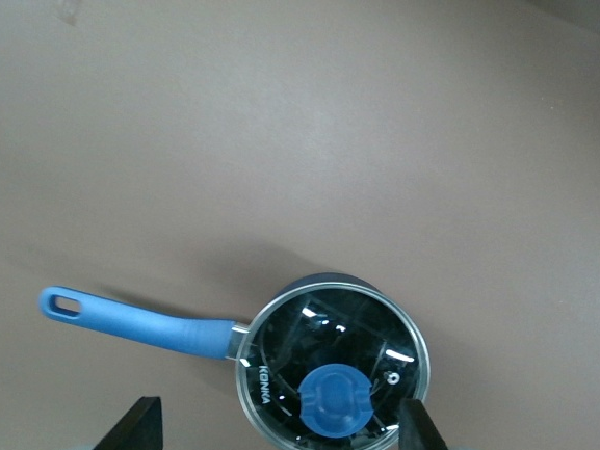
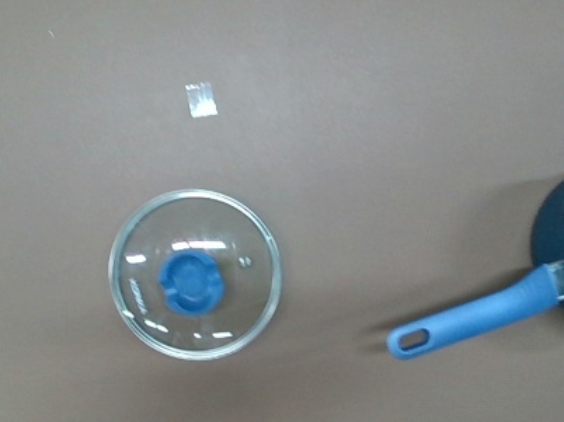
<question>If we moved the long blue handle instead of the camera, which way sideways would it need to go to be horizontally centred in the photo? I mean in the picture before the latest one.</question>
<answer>Right</answer>
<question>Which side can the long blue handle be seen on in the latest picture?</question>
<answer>Right</answer>
